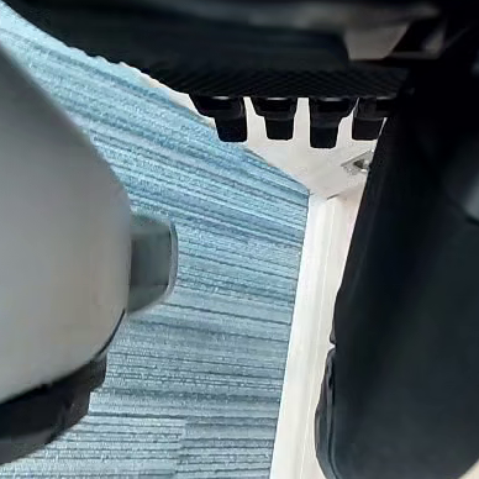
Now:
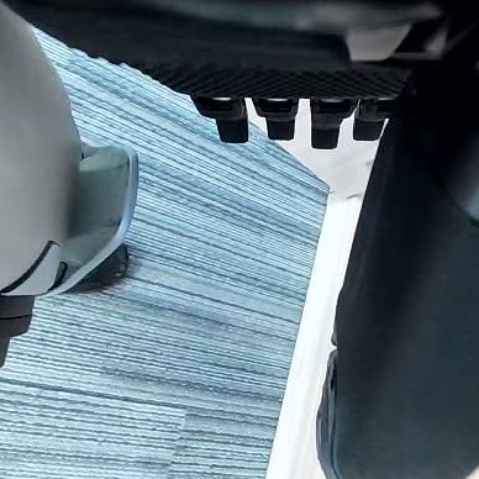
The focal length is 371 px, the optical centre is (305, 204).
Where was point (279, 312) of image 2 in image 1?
[270, 316]
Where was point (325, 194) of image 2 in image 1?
[306, 196]
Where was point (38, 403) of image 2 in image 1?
hidden
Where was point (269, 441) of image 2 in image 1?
[270, 441]
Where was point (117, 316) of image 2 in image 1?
hidden
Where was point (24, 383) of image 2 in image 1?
hidden
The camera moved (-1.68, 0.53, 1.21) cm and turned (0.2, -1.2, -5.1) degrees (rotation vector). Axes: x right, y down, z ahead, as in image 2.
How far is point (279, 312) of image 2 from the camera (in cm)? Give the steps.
In image 1: (270, 316)
Lens distortion: small
Without the rotation = (270, 316) rotated by (-0.2, 1.2, 5.1) degrees = (268, 314)
Shift in x = 268 - 279 = -11 px
Pixels from centre = 268 - 305 = -37 px
Depth = (focal length * move right - pixels from centre * move ahead) / shift = (371 * (-1.68) - (-37) * 1.21) / (-11) = (-623.28 - (-44.77)) / (-11) = -578.51 / (-11) = 52.6 cm
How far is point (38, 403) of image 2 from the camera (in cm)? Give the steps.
In image 1: hidden, so can't triangulate
Depth by eye ~ 37.2 cm
